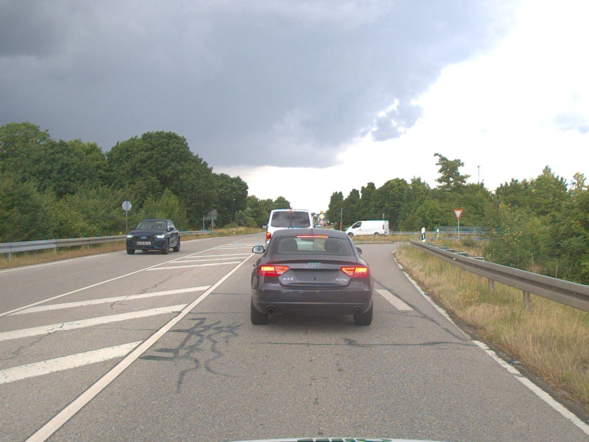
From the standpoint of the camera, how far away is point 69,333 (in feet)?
27.0

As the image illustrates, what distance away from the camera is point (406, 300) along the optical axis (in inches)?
465

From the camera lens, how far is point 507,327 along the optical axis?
7.66m

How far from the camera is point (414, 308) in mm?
10711

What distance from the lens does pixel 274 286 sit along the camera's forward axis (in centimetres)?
805

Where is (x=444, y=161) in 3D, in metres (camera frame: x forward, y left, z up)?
(74.47, -18.94, 7.12)

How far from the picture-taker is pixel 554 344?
666 cm

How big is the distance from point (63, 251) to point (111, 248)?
402 cm

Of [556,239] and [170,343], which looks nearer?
[170,343]

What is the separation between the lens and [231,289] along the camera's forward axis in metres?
13.6

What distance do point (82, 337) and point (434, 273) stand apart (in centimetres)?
983

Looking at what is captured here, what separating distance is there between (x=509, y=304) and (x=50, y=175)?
58398 millimetres

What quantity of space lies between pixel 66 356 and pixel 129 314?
3043 millimetres

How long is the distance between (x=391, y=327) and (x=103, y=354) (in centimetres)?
408

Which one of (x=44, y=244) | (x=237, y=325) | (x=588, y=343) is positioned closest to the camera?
(x=588, y=343)

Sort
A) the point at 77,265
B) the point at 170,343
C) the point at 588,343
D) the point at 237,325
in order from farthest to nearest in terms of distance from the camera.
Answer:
the point at 77,265
the point at 237,325
the point at 170,343
the point at 588,343

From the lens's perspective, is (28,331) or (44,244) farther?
(44,244)

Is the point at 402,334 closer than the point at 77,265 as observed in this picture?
Yes

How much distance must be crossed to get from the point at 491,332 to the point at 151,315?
206 inches

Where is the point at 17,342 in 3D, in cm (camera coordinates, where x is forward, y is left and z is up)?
(752, 345, -144)

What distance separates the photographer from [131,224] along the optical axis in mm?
37615

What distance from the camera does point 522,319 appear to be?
8.55m

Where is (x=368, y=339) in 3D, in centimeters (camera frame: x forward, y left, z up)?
(780, -97, -148)
